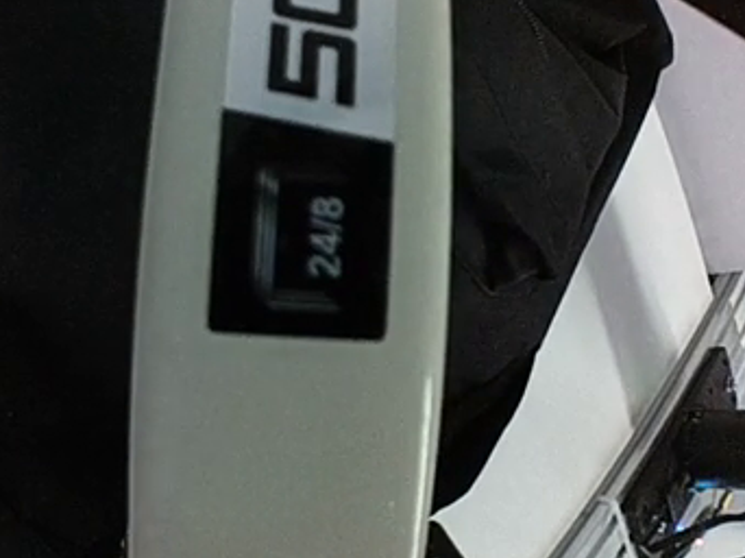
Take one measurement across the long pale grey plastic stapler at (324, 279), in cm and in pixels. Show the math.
Actual size ~ 2.6 cm
Edges: (140, 267), (444, 288)
Apparent size = sqrt((444 - 140)**2 + (288 - 267)**2) = 305 px
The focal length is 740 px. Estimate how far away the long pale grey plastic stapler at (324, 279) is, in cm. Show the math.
Distance = focal length * actual size / apparent size = 740 * 2.6 / 305 = 6.3 cm
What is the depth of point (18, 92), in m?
0.205
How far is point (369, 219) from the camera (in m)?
0.063
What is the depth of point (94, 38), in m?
0.206
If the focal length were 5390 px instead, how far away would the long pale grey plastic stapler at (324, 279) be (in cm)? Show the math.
Distance = focal length * actual size / apparent size = 5390 * 2.6 / 305 = 45.9 cm
